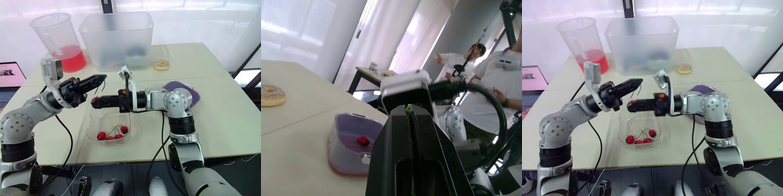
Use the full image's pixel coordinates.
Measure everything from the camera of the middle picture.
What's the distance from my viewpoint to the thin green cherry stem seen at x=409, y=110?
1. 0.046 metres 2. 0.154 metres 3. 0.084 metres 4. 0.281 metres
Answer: 3
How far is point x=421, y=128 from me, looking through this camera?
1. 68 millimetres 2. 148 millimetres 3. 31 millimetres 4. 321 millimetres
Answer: 1
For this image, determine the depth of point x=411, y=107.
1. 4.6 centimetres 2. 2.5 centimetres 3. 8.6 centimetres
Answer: 3
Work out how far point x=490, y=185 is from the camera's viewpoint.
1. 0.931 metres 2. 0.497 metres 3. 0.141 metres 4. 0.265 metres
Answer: 4
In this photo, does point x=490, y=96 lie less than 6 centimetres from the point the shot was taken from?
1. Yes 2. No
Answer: 2
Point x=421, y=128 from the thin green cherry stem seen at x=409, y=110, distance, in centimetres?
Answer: 1.8 centimetres
